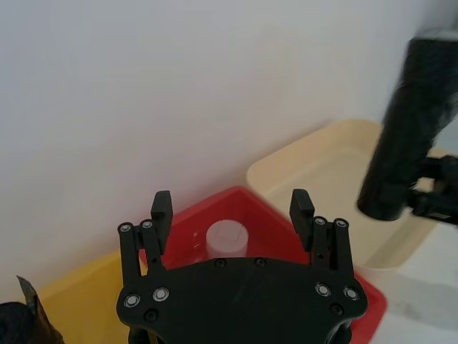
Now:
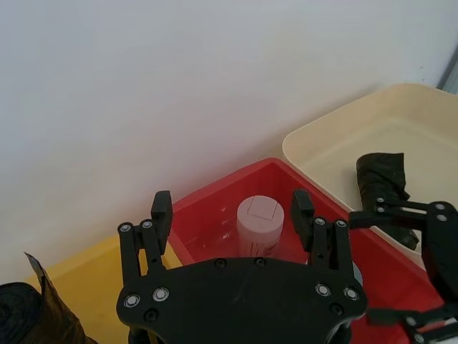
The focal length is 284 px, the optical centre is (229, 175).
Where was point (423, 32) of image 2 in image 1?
[364, 77]
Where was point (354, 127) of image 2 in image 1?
[311, 157]
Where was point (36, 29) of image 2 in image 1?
[32, 80]
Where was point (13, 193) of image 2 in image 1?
out of view
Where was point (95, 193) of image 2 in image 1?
[74, 221]
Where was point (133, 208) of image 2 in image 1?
[109, 234]
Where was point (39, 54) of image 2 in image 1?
[32, 100]
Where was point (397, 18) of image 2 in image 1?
[341, 66]
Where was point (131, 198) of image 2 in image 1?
[108, 225]
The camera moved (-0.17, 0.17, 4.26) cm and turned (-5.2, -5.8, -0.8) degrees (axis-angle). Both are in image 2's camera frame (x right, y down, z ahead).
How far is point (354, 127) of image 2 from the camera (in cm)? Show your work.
In image 1: (311, 157)
Lens distortion: small
With the camera's turn undone = (311, 157) rotated by (5.2, 5.8, 0.8) degrees = (345, 131)
Parallax in x = 345 - 354 = -9 px, too small to triangulate
Depth ≈ 51.1 cm
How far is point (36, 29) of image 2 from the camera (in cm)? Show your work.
In image 1: (32, 80)
Lens distortion: small
With the camera's turn undone = (32, 80) rotated by (5.2, 5.8, 0.8) degrees = (68, 55)
Parallax in x = 68 - 36 = 32 px
Pixels from centre = 68 - 229 = -161 px
Depth = (focal length × move right - pixels from centre × move ahead) / parallax = (284 × (-0.17) - (-161) × 4.26) / 32 = (-48.28 - (-685.86)) / 32 = 637.58 / 32 = 19.9 cm
